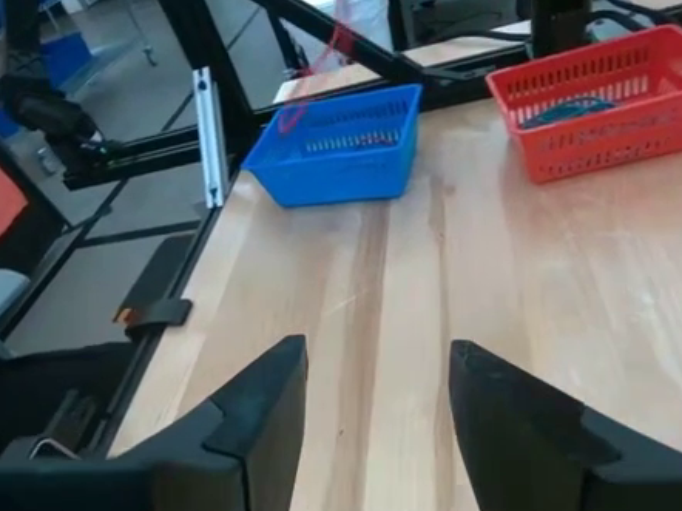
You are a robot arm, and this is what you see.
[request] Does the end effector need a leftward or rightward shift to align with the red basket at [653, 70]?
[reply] Right
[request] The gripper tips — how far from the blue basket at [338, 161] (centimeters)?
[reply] 33.5 cm
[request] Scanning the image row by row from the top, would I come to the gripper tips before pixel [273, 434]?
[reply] Yes
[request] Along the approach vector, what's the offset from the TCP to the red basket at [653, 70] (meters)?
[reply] 0.361 m
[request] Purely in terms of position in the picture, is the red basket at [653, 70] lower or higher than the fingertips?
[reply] Higher
